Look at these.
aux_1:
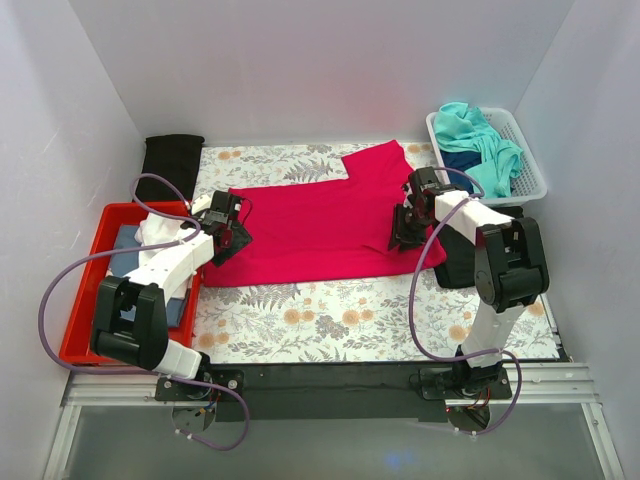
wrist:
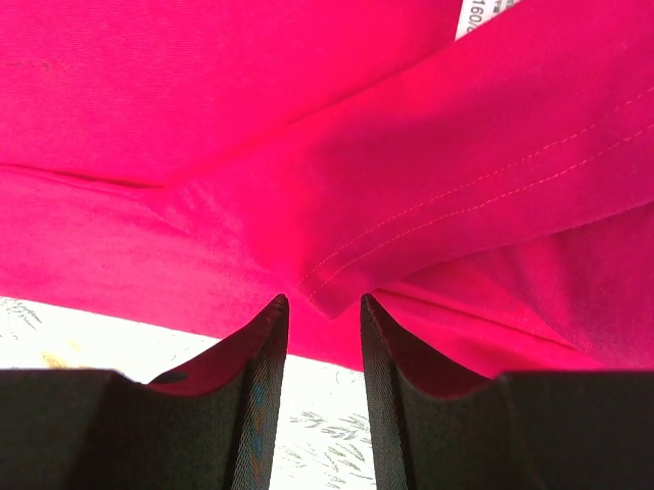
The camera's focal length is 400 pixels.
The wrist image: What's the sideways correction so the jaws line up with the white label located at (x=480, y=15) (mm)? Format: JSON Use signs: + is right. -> {"right_mm": 41}
